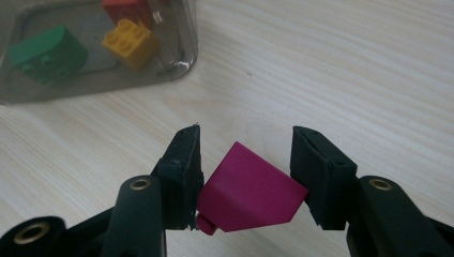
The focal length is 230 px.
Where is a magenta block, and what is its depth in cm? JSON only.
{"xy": [251, 197], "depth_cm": 8.6}
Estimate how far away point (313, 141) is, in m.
0.09
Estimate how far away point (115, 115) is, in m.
0.20
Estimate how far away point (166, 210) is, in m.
0.07
